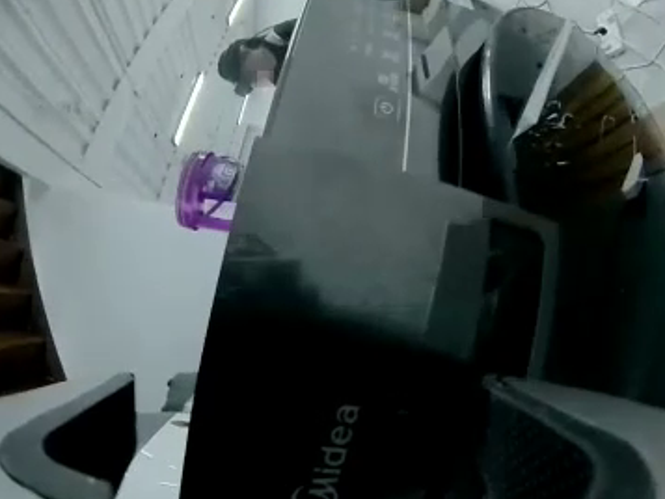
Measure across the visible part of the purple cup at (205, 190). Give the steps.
True span ≈ 15.1 cm
Endpoints: (199, 229), (213, 152)
Span in pixels = sqrt((213 - 199)^2 + (229 - 152)^2) = 78 px
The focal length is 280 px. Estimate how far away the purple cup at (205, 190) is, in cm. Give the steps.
Depth = focal length * true span / span in pixels = 280 * 15.1 / 78 = 54.2 cm
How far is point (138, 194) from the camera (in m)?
3.36
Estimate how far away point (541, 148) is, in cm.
13.7
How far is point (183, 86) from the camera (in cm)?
372.3
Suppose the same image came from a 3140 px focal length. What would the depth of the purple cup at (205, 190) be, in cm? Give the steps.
Depth = focal length * true span / span in pixels = 3140 * 15.1 / 78 = 607.9 cm
